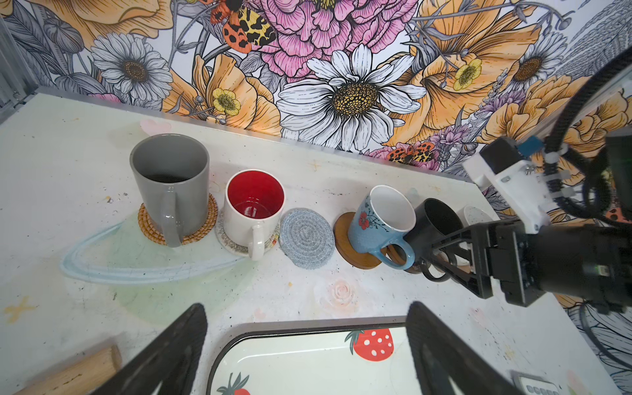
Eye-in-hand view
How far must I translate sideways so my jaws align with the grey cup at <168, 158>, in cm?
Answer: 18.2 to the left
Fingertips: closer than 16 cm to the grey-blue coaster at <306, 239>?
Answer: no
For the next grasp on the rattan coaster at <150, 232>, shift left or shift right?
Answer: left
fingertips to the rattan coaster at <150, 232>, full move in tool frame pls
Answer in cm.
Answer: 22.0 to the left, 10.3 down and 19.7 forward
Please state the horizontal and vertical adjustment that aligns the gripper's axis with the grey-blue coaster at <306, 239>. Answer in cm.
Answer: 0.1 to the right and 15.8 down
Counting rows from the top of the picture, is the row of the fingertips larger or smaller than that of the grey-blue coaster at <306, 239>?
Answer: larger
